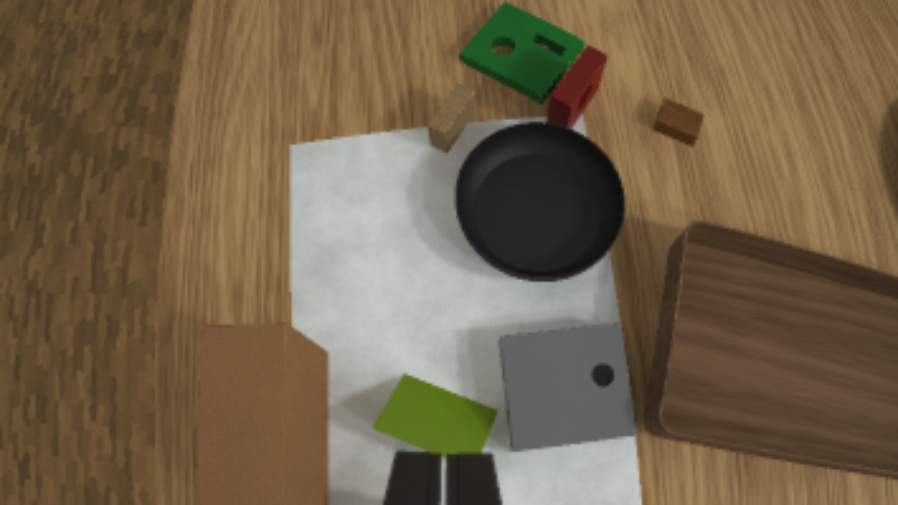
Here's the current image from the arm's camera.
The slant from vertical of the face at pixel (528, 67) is 90 degrees.
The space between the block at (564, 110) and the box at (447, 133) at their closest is 6.6 centimeters.
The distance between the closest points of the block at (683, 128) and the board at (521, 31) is 9.5 centimeters.
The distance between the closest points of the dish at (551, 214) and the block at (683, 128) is 7.2 centimeters.
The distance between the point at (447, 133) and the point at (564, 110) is 10.2 centimeters.
